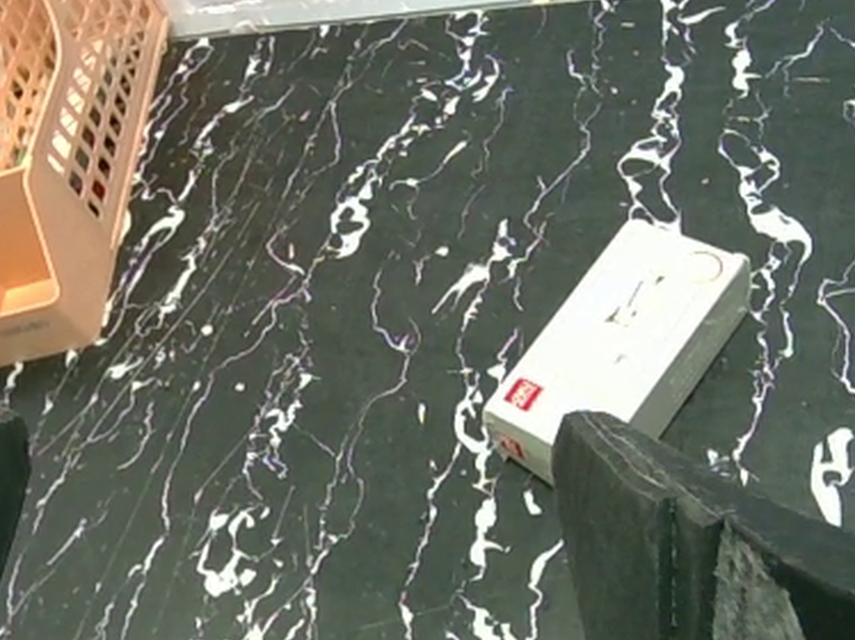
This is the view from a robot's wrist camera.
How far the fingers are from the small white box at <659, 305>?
My estimate: 253mm.
